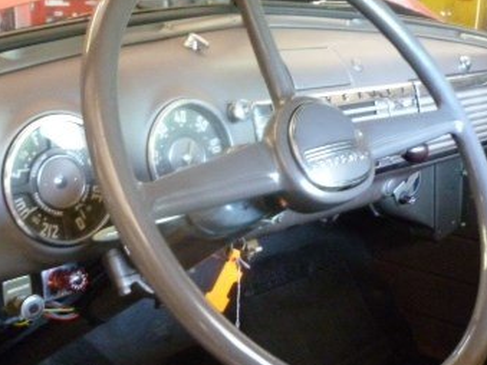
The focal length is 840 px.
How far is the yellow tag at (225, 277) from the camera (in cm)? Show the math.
Opposite edges: (240, 251), (211, 305)
Real size ~ 7.7 cm
Size in the image = sqrt((240 - 211)**2 + (305 - 251)**2) = 61 px
Distance = focal length * real size / size in the image = 840 * 7.7 / 61 = 106.0 cm
